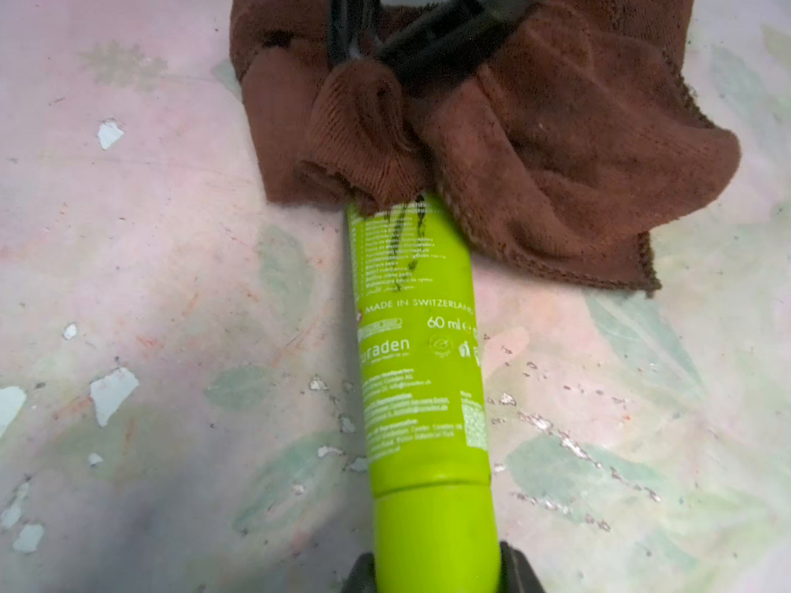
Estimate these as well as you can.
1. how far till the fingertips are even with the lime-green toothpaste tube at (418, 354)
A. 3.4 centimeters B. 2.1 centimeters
B
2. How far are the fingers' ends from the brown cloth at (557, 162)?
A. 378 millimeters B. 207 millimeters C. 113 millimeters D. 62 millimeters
C
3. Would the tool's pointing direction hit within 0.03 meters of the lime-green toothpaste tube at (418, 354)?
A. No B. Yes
A
